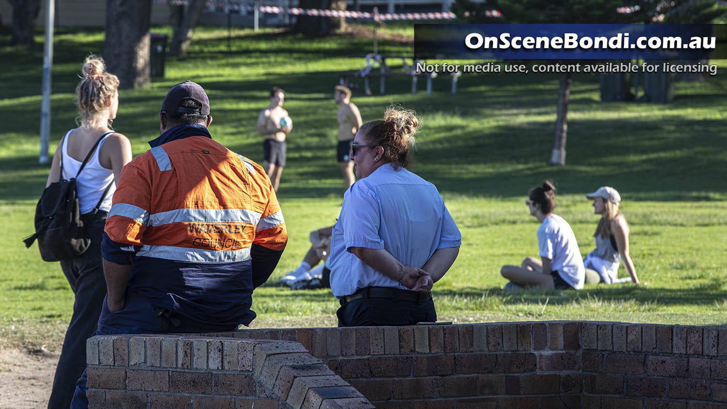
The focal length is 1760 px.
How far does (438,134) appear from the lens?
50.6 metres

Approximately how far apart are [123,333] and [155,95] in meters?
52.8

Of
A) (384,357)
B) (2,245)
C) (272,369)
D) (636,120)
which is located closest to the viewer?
(272,369)

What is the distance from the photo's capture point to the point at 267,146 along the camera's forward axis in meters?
33.4

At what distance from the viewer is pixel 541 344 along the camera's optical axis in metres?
7.96

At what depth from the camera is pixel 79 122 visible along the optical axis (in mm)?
10539

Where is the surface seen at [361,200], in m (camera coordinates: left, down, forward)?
(0.01, -0.02, 7.88)

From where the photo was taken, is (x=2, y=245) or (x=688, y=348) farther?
(x=2, y=245)

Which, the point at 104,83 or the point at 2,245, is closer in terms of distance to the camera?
the point at 104,83

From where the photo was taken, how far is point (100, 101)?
379 inches

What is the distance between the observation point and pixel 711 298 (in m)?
17.3

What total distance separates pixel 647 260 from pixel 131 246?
1674cm

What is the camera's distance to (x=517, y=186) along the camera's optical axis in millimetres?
39281

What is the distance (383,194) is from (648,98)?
176 ft

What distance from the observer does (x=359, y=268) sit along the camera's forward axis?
800 cm

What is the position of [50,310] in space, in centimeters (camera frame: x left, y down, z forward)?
(294, 100, 1648)

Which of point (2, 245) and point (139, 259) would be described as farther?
point (2, 245)

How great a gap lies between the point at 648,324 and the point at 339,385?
7.55 feet

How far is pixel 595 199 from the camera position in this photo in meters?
20.2

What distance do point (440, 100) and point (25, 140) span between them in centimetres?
1499

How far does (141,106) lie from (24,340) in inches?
1688

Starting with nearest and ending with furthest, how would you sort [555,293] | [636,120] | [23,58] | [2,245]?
[555,293], [2,245], [636,120], [23,58]

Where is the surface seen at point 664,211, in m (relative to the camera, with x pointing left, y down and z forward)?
(-5.51, 0.12, 32.09)
